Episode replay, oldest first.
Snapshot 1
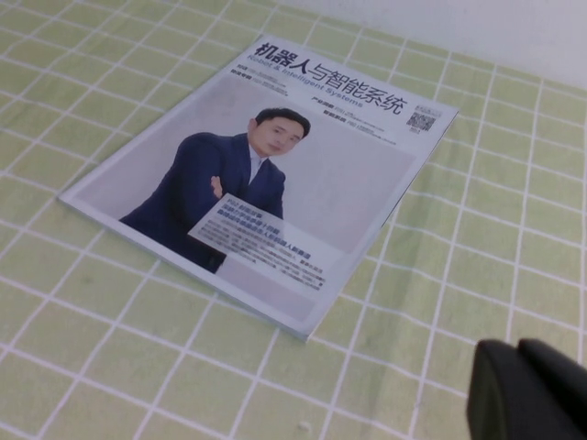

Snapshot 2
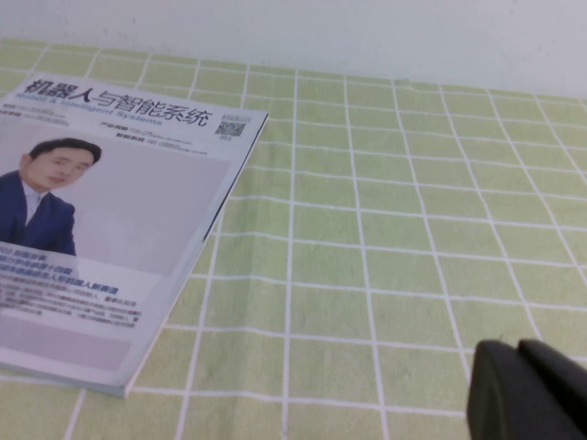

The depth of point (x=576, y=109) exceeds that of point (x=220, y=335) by 255 millimetres.
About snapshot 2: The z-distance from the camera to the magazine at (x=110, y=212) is 365 millimetres.
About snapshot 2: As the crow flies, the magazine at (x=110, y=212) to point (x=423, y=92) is 337 millimetres.
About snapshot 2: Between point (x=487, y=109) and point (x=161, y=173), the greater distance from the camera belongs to point (x=487, y=109).
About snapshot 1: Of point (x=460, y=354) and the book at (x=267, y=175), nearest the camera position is point (x=460, y=354).
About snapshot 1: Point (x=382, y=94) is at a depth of 534 millimetres.
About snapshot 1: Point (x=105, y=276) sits 376 millimetres from the camera.
